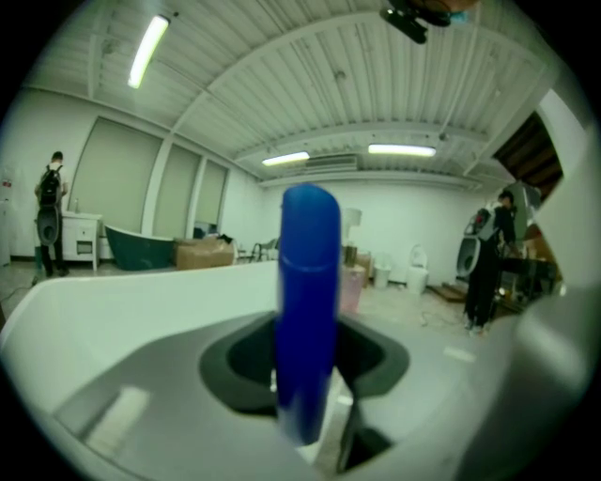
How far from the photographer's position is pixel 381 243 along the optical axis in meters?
3.032

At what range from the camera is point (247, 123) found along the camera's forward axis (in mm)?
2140

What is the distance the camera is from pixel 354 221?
16.5 cm

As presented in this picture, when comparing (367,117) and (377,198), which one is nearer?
(367,117)

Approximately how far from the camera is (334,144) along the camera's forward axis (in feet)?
8.488

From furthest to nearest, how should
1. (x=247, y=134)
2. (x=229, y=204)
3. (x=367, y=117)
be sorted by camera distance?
1. (x=229, y=204)
2. (x=247, y=134)
3. (x=367, y=117)

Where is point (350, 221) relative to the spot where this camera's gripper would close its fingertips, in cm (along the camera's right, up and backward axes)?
(5.2, 7.5, -5.5)

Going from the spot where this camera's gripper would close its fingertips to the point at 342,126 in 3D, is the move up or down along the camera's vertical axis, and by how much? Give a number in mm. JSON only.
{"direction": "up", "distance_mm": 2039}

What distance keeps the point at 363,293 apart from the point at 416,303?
925 millimetres

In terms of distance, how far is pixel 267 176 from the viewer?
4279mm

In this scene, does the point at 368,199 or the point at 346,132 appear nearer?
the point at 346,132

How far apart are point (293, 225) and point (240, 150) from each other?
4049 millimetres

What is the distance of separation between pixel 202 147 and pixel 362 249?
14.874ft

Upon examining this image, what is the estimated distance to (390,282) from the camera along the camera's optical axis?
9.480ft

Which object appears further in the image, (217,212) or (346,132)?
(217,212)

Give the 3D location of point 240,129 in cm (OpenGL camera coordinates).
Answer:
(-121.4, 222.5, -229.9)

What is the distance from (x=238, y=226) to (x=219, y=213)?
67.5 centimetres

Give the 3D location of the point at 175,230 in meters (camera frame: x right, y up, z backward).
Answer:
(-2.718, 0.191, -2.461)

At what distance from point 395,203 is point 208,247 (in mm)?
3951

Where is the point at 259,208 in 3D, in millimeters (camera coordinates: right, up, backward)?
(-1363, 1032, -4484)

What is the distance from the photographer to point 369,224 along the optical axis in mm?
3169

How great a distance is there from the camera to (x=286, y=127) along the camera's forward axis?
2277mm

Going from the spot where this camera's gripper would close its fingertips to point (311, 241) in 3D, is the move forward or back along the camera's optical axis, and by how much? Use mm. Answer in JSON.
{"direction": "back", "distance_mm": 45}

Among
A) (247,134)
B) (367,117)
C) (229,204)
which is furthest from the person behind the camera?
(229,204)

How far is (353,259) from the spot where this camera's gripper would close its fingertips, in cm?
8.5

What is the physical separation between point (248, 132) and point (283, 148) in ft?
2.716

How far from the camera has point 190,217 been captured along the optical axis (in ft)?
8.742
